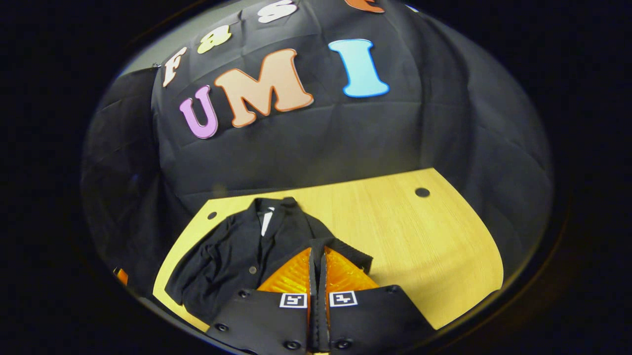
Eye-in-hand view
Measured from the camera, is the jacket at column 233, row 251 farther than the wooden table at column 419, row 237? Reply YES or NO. YES
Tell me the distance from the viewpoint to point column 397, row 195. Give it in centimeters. 46.4 centimeters
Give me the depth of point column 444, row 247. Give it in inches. 10.3 inches
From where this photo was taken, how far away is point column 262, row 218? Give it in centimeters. 48.9 centimeters
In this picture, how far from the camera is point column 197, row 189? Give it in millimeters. 851 millimeters
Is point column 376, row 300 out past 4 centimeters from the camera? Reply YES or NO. YES
